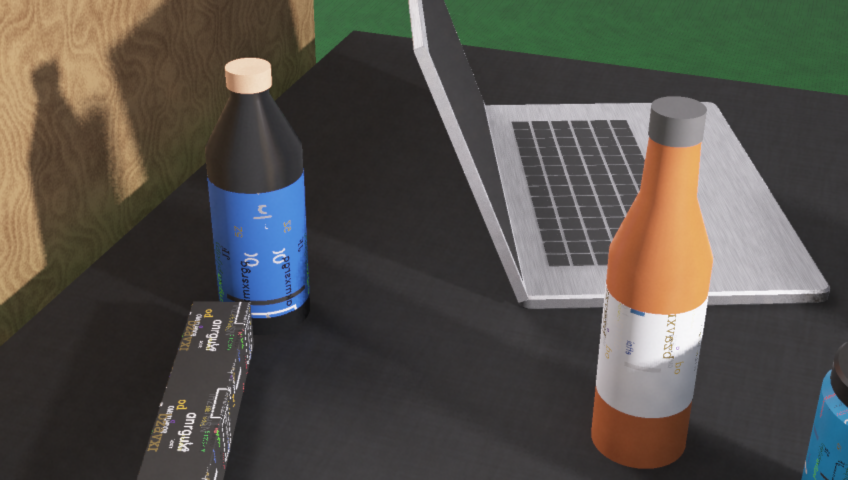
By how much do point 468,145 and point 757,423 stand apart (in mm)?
269

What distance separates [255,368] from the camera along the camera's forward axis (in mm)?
835

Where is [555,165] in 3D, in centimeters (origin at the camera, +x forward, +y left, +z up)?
(107.9, -11.8, 6.7)

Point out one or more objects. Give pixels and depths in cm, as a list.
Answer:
- bottle [258,203]: 81.5 cm

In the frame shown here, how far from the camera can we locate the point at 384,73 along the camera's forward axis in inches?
50.81

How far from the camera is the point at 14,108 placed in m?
0.913

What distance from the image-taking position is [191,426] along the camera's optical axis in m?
0.722

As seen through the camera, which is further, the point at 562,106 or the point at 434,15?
the point at 562,106

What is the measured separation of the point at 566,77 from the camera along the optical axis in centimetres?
128.4

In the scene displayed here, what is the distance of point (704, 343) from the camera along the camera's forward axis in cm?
86.4

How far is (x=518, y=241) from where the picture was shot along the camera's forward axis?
37.93 inches

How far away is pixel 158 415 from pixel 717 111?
0.678m

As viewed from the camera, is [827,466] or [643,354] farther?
[643,354]

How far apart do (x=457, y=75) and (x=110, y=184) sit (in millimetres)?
327

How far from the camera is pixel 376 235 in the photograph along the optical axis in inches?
39.14

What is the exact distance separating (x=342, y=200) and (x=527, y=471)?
37.4 cm

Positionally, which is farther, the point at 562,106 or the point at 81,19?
the point at 562,106

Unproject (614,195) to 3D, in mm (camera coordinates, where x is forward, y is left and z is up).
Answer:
(1029, -163, 38)
